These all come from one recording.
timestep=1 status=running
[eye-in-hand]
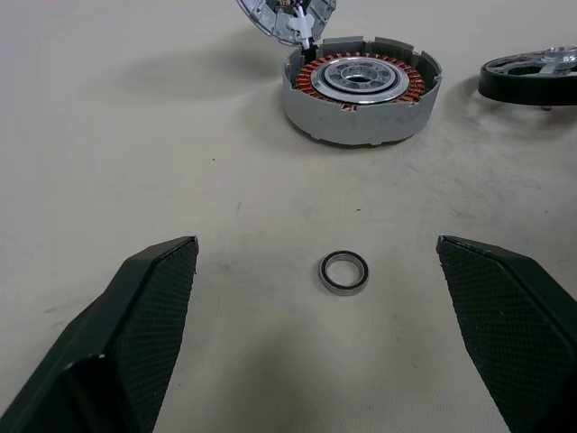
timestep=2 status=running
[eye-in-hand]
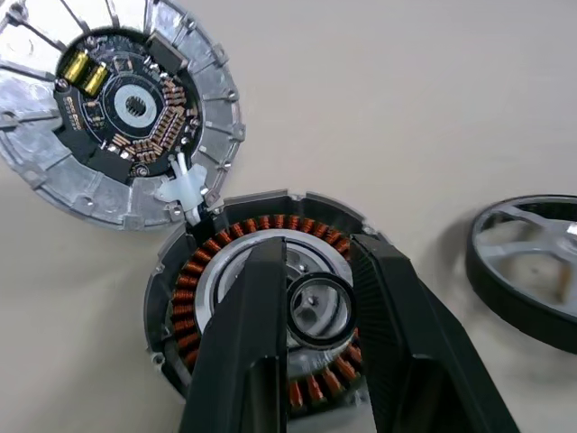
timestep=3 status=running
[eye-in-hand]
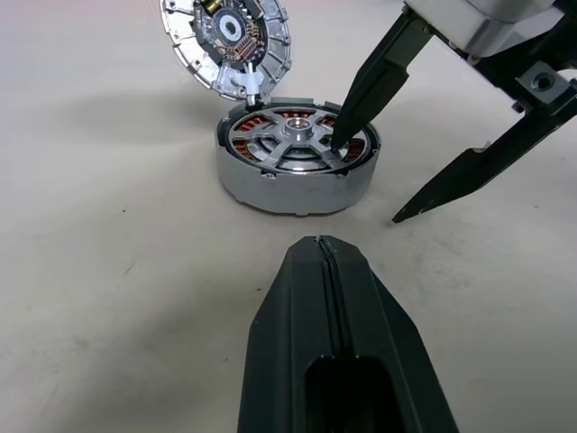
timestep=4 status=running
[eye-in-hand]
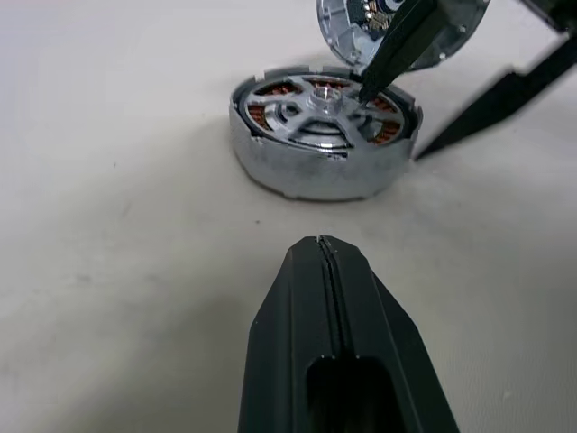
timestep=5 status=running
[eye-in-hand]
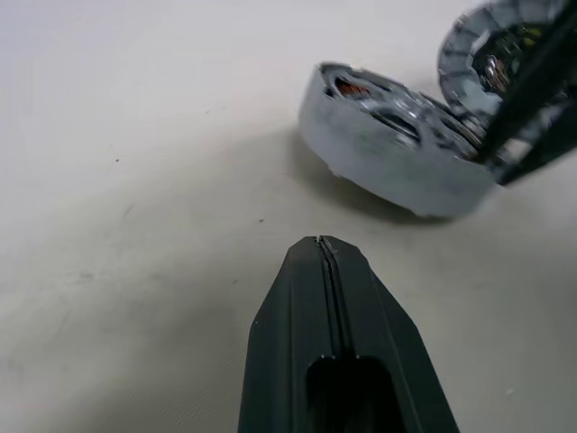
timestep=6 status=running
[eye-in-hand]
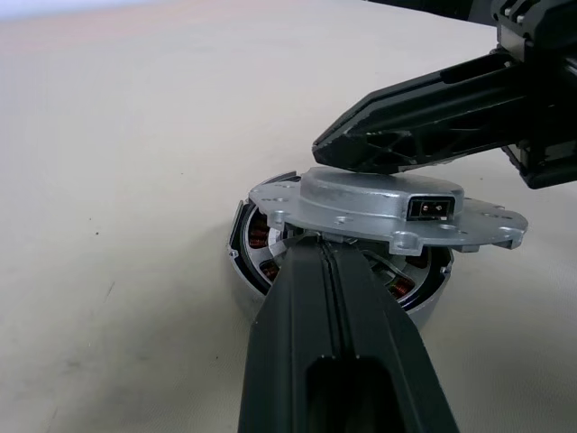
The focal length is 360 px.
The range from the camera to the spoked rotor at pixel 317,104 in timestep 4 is 0.177 m.
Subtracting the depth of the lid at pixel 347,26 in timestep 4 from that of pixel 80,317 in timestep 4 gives -0.077 m.
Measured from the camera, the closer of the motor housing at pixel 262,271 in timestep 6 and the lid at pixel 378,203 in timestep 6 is the lid.
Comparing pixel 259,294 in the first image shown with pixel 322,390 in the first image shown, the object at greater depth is pixel 259,294 in the first image shown.
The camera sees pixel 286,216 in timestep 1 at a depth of 0.168 m.
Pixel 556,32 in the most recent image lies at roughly 0.095 m from the camera.
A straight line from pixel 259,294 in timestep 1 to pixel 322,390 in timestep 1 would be 0.043 m long.
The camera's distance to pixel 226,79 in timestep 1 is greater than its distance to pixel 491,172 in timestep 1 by 0.076 m.
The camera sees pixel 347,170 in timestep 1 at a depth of 0.190 m.
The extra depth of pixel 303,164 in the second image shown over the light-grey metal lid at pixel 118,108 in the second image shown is 0.079 m.
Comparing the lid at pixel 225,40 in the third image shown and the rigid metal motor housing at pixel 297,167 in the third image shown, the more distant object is the lid.
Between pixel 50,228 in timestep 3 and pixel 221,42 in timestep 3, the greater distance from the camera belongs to pixel 221,42 in timestep 3.
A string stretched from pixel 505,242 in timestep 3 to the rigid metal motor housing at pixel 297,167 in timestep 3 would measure 0.114 m.
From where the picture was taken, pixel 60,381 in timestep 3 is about 0.117 m away.
